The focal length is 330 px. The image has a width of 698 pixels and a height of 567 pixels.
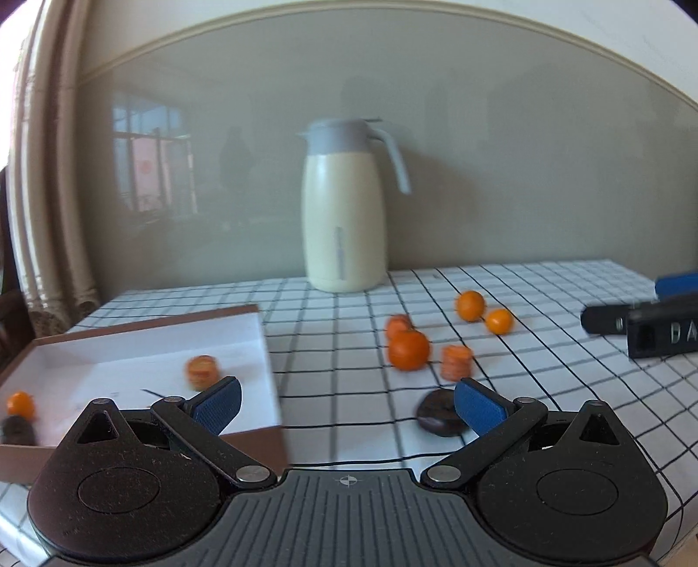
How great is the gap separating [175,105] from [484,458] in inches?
28.90

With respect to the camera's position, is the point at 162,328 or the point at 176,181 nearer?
the point at 162,328

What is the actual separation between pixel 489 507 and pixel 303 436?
0.21 m

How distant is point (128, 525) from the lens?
37 millimetres

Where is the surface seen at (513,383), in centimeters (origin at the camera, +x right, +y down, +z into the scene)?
(15.4, 7.7, 27.1)

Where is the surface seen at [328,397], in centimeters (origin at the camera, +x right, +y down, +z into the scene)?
(-1.8, 8.5, 27.9)

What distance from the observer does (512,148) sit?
1.824 ft

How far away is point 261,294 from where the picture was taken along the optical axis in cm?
53.5

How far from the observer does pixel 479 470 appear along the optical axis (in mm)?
61

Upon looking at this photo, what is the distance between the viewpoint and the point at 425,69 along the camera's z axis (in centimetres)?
50.2

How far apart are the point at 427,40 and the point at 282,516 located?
0.72 m

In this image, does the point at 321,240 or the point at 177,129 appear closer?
the point at 321,240

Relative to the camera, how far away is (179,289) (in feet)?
1.96

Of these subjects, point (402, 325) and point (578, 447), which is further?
point (402, 325)

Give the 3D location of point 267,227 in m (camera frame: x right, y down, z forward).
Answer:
(-0.157, -0.143, 0.605)

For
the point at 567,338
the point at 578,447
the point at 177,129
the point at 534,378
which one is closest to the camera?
the point at 578,447

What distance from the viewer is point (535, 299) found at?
0.45 metres

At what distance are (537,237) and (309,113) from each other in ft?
1.76

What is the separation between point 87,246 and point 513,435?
34.18 inches

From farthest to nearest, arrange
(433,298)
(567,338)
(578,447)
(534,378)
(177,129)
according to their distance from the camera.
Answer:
(177,129) → (433,298) → (567,338) → (534,378) → (578,447)

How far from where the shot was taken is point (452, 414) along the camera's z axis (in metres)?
0.22

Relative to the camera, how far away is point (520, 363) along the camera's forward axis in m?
0.30

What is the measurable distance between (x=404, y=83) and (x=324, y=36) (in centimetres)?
18.5
